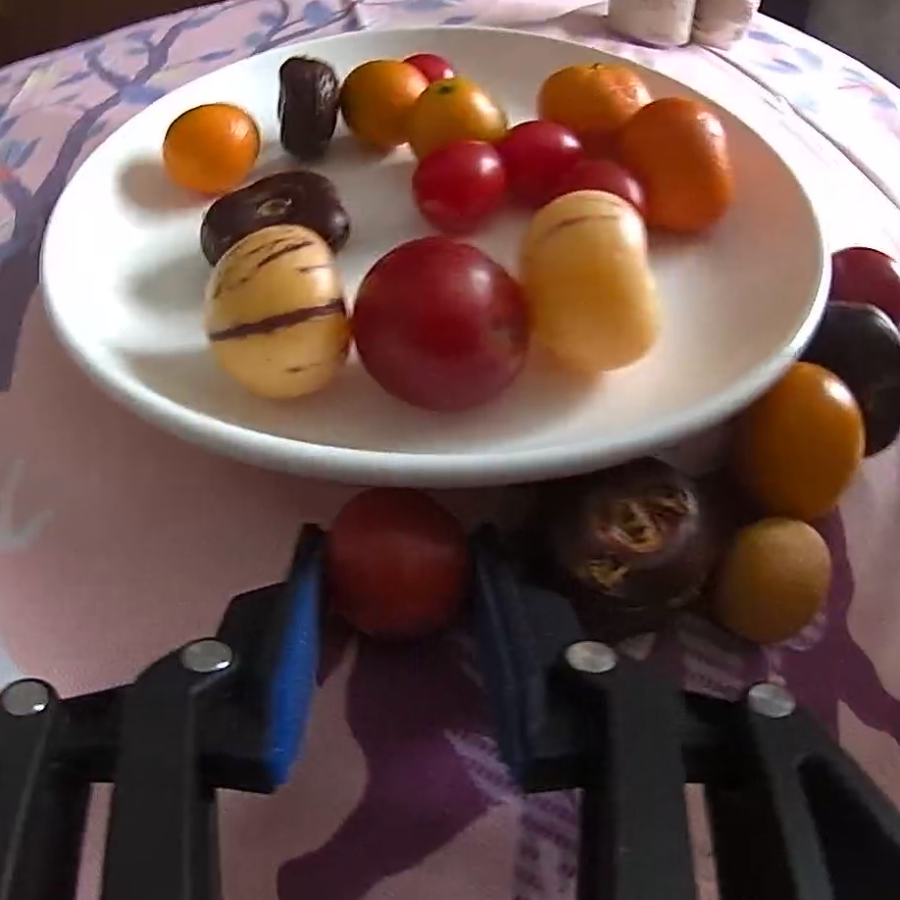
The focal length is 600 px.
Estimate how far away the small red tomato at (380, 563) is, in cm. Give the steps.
Real span ≈ 2.5 cm
Edges: (329, 563), (468, 563)
Span in the image = 468 − 329 = 139 px
Distance = focal length × real span / span in the image = 600 × 2.5 / 139 = 10.8 cm
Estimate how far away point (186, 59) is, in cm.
34.3
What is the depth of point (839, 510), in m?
0.129
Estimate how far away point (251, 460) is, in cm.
10.6
